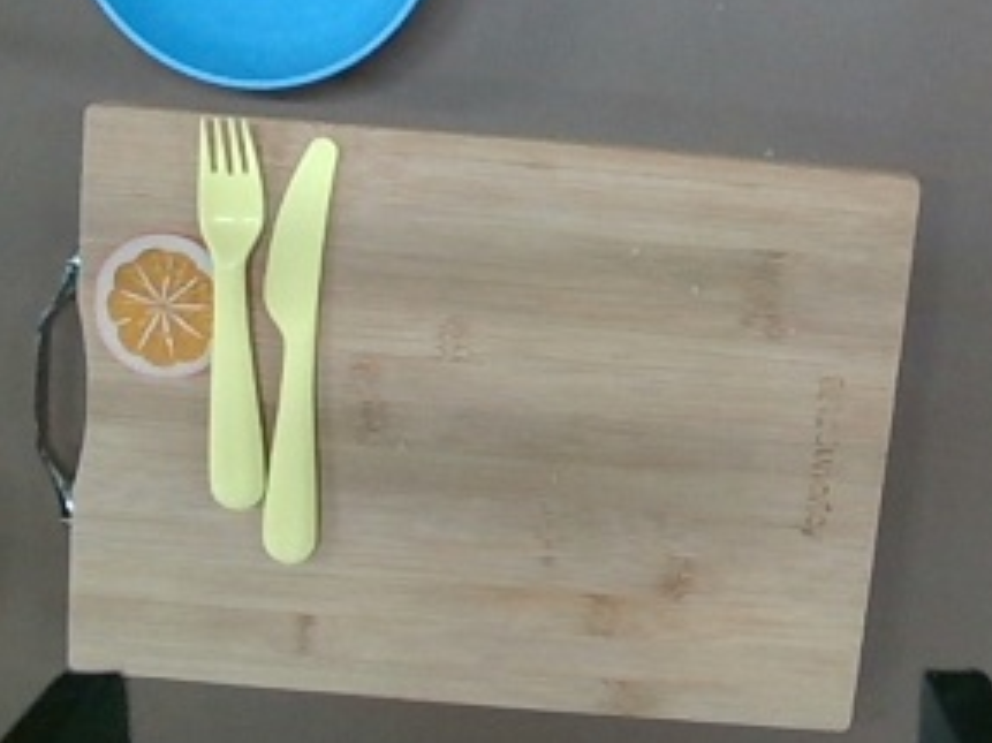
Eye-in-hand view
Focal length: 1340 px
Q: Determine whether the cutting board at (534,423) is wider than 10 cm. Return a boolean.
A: True
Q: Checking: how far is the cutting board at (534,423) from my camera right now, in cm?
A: 54.2
